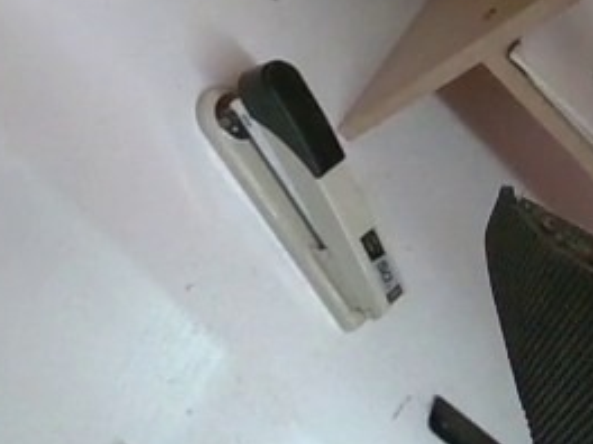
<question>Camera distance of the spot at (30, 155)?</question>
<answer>Approx. 419 mm</answer>
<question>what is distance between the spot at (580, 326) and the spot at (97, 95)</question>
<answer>Approx. 371 mm</answer>
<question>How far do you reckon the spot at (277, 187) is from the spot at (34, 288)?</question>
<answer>Approx. 140 mm</answer>
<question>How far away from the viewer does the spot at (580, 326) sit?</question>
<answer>Approx. 116 mm</answer>
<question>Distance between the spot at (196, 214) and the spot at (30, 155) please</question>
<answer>Approx. 93 mm</answer>
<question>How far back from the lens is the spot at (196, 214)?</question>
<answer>Approx. 464 mm</answer>
